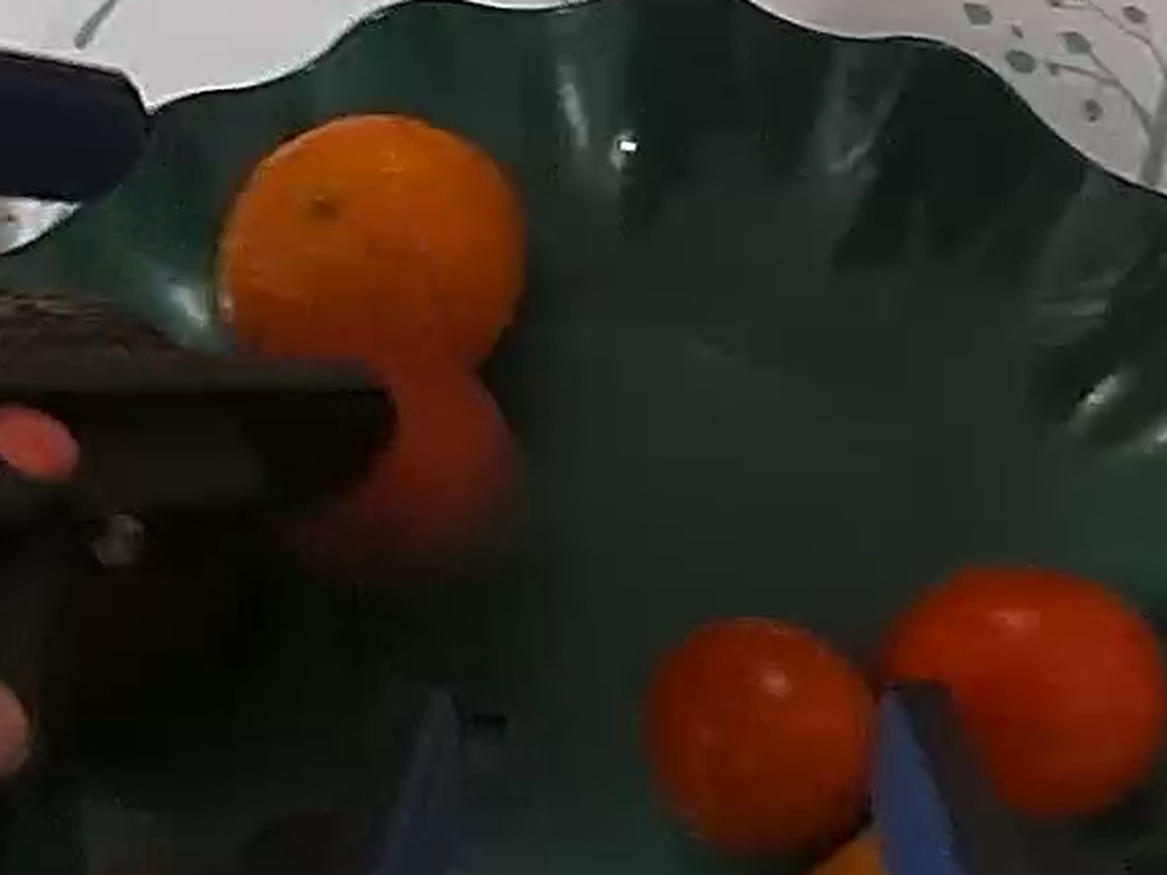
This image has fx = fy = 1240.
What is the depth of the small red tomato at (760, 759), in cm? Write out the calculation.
Physical size ~ 2.9 cm
Edge pixels: (760, 620), (760, 855)
Apparent size = 855 - 620 = 235 px
Depth = focal length * physical size / apparent size = 1240 * 2.9 / 235 = 15.3 cm
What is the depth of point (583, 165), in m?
0.197
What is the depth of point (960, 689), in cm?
14.0
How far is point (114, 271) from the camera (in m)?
0.196
